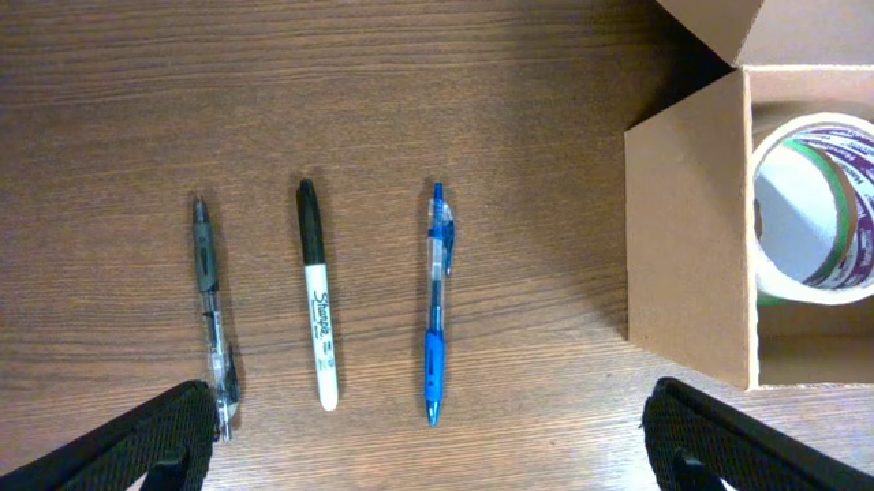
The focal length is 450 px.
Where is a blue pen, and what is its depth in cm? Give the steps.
Location: (436, 300)
Edges: (436, 425), (443, 185)
Size in pixels = √((443 - 436)² + (425 - 185)²) = 240 px
True size ≈ 14.5 cm
Distance from the camera = focal length · true size / size in pixels = 450 · 14.5 / 240 = 27.2 cm
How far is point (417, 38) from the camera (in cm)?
27.4
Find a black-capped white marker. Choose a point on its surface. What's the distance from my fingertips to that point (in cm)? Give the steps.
Where the fingertips would meet: pixel (433, 403), depth ≈ 9.5 cm
Black-capped white marker: pixel (317, 295), depth ≈ 25.7 cm
Forward = object depth - fingertip depth = 25.7 - 9.5 = 16.2 cm
Right of the fingertips ≈ -6.9 cm
Down from the fingertips ≈ -0.6 cm
Total distance = √(forward² + right² + down²) = √(16.2² + (-6.9)² + (-0.6)²) = 17.6 cm
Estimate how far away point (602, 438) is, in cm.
27.4
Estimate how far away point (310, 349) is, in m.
0.267
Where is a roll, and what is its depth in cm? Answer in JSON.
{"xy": [820, 205], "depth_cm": 23.8}
